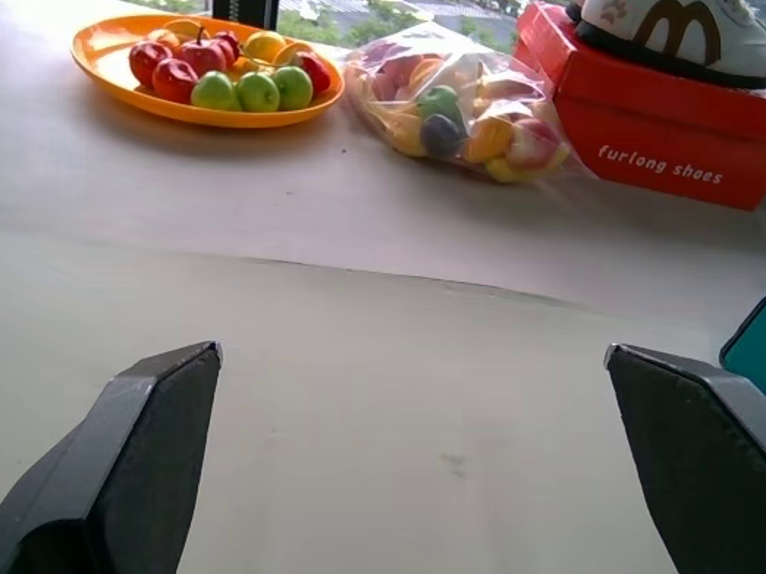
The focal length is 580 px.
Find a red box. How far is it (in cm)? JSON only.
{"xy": [647, 128], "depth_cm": 44.5}
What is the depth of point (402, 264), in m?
0.319
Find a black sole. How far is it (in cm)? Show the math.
Position in the image: (597, 38)
Endpoints: (577, 32), (762, 89)
Size in the image = sqrt((762 - 577)^2 + (89 - 32)^2) = 194 px
True size: about 14.8 cm
Depth = focal length * true size / size in the image = 580 * 14.8 / 194 = 44.2 cm
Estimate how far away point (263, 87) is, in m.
0.396
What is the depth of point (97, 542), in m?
0.060
